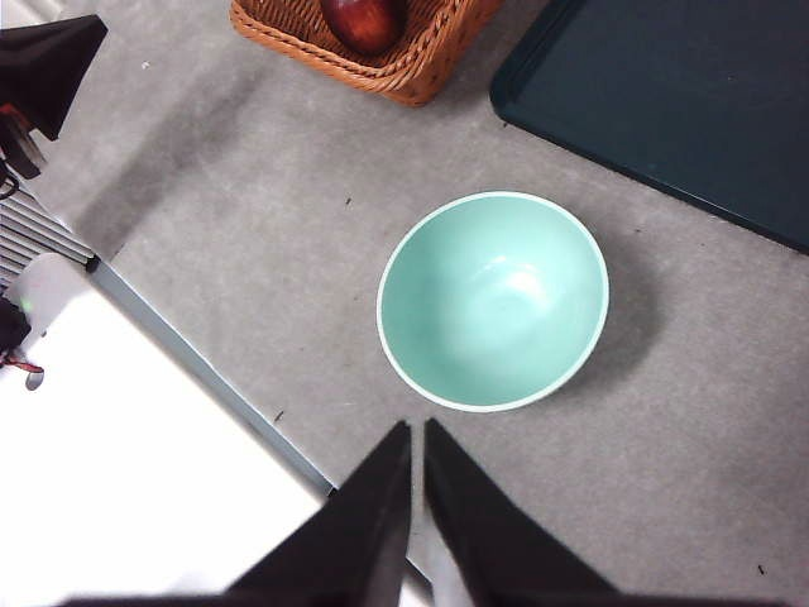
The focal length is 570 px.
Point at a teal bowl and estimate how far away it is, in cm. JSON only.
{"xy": [493, 299], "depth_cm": 34.4}
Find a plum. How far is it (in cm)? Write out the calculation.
Location: (365, 19)
Endpoints: (330, 28), (405, 28)
Apparent size = 405 − 330 = 75 px
True size ≈ 5.5 cm
Distance from the camera = focal length × true size ÷ apparent size = 570 × 5.5 ÷ 75 = 41.8 cm
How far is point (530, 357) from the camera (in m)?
0.32
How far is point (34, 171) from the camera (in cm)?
38.4
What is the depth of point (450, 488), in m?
0.09
